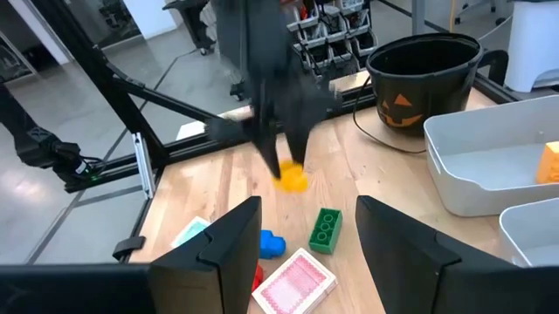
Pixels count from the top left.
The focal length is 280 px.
**Question:** In terms of depth, which comes first from the camera: pixel column 521, row 211 or pixel column 416, row 89?
a: pixel column 416, row 89
b: pixel column 521, row 211
**Answer:** b

**Question:** At what distance from the camera does pixel column 20, row 51 appear?
a: 4.78 m
b: 2.87 m
c: 1.73 m
**Answer:** a

**Question:** How far is pixel column 204, row 199 away from pixel column 416, row 89?
a: 0.11 m
b: 0.22 m
c: 0.84 m
d: 0.43 m
**Answer:** d

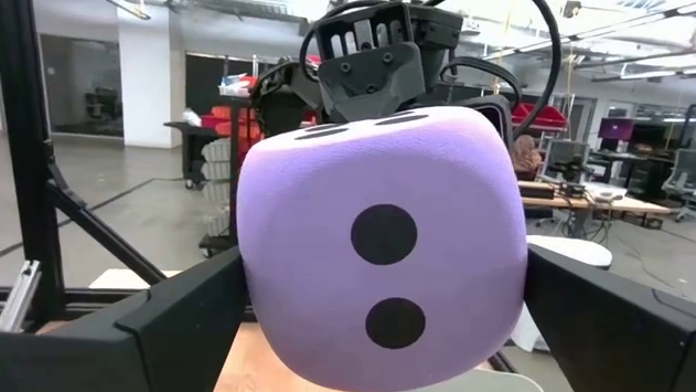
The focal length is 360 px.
**Question:** In terms of depth, which comes first from the camera: pixel column 648, row 194 or pixel column 85, row 187?
a: pixel column 85, row 187
b: pixel column 648, row 194
**Answer:** a

**Question:** At what distance from the camera does pixel column 192, row 71 appear?
a: 7.77 m
b: 4.18 m
**Answer:** b

**Question:** How far is pixel column 648, row 194 away from pixel column 157, row 334?
a: 13.24 m
b: 7.13 m
**Answer:** b

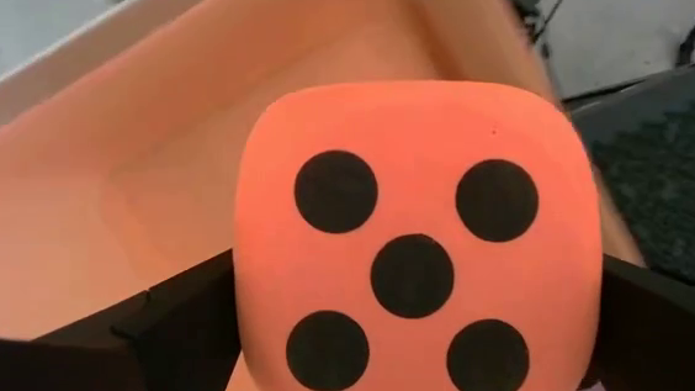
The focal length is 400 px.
**Question:** In terms of depth, which comes first from the camera: pixel column 528, row 138 or pixel column 86, row 105?
a: pixel column 86, row 105
b: pixel column 528, row 138
**Answer:** b

**Question:** At what distance from the camera does pixel column 513, row 302 appear?
a: 0.08 m
b: 0.05 m
**Answer:** a

**Question:** How far is pixel column 86, row 105 away from pixel column 637, row 0?
a: 1.25 m
b: 2.14 m
c: 0.73 m
d: 3.68 m
**Answer:** a

